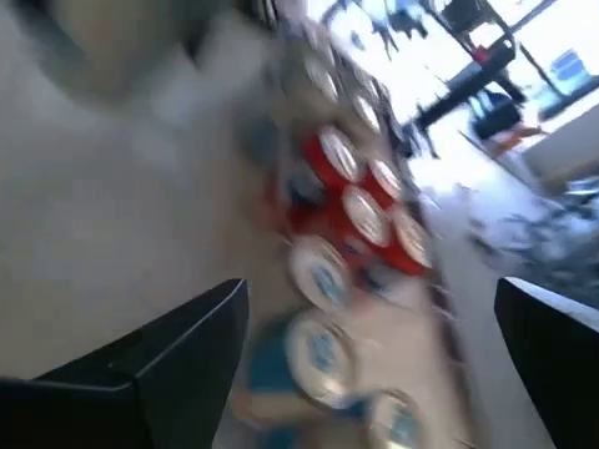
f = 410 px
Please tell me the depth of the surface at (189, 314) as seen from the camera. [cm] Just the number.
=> 8.4
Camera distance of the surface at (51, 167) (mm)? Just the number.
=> 338
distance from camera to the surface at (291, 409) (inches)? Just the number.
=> 9.0
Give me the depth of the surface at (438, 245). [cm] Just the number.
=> 279.6
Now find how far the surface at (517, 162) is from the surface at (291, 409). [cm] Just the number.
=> 547.4
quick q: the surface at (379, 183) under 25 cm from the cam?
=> no
